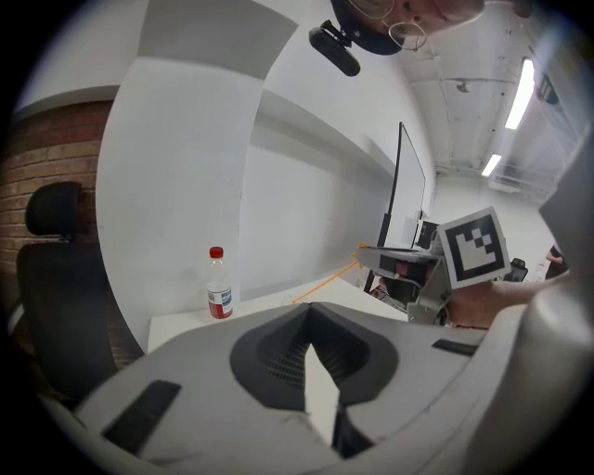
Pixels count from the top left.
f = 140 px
point <303, 240> z distance from camera: 0.78 metres
point <322, 193> depth (from camera): 0.77 metres
point <342, 167> z-depth: 0.82 metres
point <385, 136> distance to camera: 0.77 metres
point <176, 235> depth value: 0.28 metres
